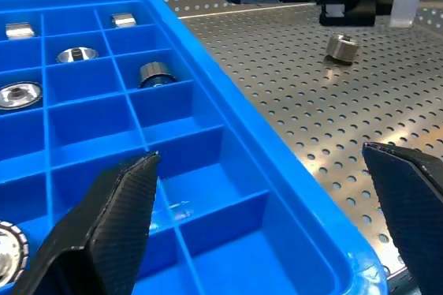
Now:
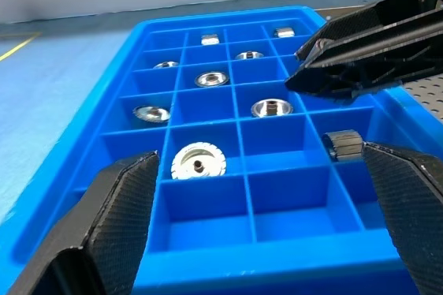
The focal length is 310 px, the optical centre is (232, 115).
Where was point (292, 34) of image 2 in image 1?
[132, 22]
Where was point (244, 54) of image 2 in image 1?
[69, 51]
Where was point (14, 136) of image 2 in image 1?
out of view
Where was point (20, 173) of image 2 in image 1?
out of view
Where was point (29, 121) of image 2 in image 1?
out of view
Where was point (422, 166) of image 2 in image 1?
on the gripper
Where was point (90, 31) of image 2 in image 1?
out of view
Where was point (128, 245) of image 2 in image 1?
on the gripper
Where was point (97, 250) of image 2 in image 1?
on the gripper
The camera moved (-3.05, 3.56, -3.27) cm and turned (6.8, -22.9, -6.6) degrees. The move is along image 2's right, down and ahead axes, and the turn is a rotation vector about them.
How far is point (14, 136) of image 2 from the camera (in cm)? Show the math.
In image 1: out of view, so can't triangulate
Depth by eye: about 32.2 cm
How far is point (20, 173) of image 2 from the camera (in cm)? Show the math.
In image 1: out of view, so can't triangulate
Depth by eye: about 26.8 cm
